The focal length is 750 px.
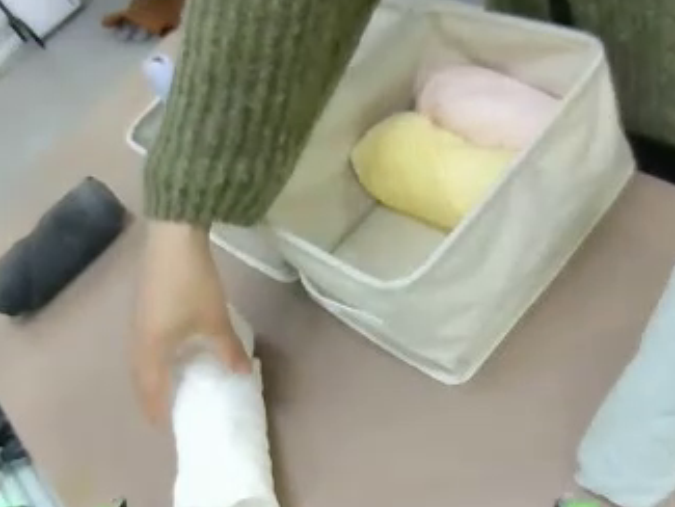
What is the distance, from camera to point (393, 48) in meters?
0.708

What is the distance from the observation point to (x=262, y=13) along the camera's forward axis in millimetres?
506

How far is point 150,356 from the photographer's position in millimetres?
588

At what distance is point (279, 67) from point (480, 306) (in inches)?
9.16

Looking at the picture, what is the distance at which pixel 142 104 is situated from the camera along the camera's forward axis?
1.121 meters

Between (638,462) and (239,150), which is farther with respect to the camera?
(239,150)

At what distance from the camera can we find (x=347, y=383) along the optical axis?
65.7 cm

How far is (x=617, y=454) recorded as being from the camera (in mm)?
473

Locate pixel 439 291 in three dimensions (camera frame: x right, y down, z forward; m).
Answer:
(0.072, 0.027, 0.534)

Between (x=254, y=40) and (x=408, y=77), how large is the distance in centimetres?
26.2

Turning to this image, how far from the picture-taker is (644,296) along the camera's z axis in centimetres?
58.5

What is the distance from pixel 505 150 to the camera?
0.649 meters

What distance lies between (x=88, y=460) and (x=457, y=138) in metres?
0.487

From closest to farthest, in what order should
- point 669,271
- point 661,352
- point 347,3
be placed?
point 661,352 → point 347,3 → point 669,271

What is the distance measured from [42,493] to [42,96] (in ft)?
9.965

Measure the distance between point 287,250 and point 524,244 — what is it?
0.190 meters

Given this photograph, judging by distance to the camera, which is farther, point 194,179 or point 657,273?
point 657,273

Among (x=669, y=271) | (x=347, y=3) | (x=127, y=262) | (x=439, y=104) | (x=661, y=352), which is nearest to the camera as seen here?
(x=661, y=352)

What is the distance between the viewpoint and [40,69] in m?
3.773

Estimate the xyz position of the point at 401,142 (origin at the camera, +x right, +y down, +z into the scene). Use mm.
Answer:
(60, -105, 702)

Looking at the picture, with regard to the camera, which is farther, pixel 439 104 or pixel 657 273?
pixel 439 104

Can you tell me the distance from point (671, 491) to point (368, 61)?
0.458m

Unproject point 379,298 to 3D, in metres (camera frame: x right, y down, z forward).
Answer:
(0.030, 0.032, 0.540)
